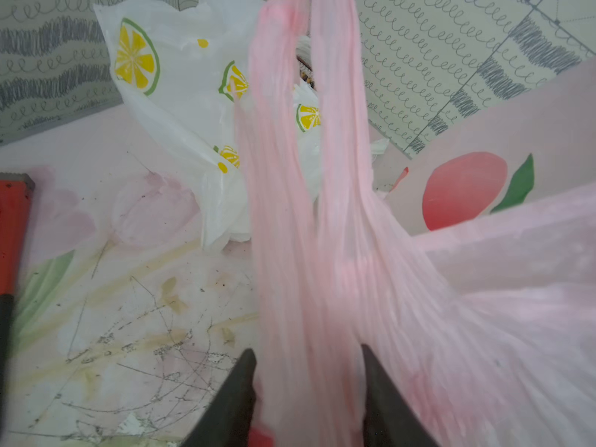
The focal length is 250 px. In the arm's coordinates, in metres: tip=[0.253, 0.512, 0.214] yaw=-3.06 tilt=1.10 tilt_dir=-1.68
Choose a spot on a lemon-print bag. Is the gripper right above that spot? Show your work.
Lemon-print bag: at (177, 53)
Where the gripper would land: (233, 386)
Gap right in the picture ≈ -0.128 m
Gap up in the picture ≈ 0.302 m
Picture right, in the arm's axes = (cos(yaw), sin(yaw)) = (cos(-3.06), sin(-3.06)) = (-0.997, -0.082)
Picture up, in the arm's axes = (-sin(yaw), cos(yaw)) = (0.082, -0.997)
Move = gap right * picture right + gap up * picture up = -0.128 * (-0.997, -0.082) + 0.302 * (0.082, -0.997) = (0.152, -0.291) m
Goal = tip + move = (0.253, 0.512) + (0.152, -0.291) = (0.405, 0.221) m
Length of the move = sqrt(0.152^2 + (-0.291)^2) = 0.328 m
Lined up (within 0.02 m)? 0.328 >= 0.02, so no
